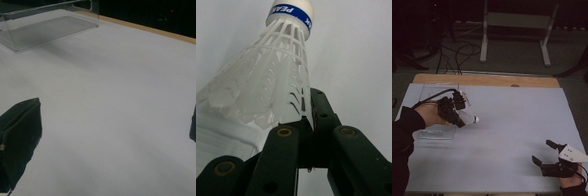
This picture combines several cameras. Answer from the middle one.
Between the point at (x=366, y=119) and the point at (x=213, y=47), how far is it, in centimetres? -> 22.7cm
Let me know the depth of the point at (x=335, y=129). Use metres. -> 0.077m
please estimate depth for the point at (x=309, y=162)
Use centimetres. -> 8.3cm
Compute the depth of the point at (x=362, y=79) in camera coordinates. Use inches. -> 10.1in
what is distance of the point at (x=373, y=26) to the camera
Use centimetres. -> 25.7cm
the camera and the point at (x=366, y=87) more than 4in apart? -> yes
